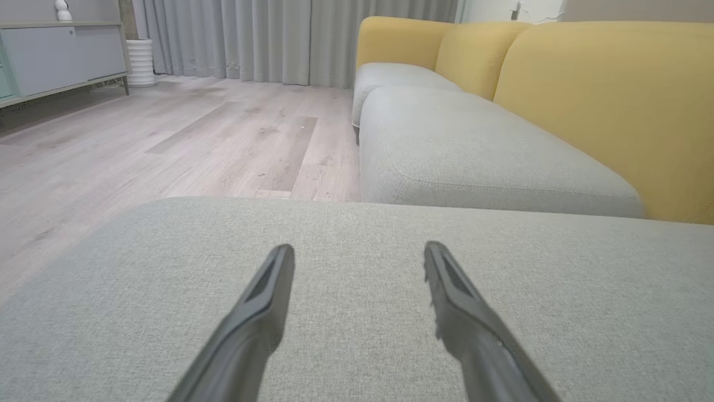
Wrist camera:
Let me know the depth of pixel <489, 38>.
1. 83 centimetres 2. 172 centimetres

2

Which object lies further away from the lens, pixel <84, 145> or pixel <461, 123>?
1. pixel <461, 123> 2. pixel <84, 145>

2

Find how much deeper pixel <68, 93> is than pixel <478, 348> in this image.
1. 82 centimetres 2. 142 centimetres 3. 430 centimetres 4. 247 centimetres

4

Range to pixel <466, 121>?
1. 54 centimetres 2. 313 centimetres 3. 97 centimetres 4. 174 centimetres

3

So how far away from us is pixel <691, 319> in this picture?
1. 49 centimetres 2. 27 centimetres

2

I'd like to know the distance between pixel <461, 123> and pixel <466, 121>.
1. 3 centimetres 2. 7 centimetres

1

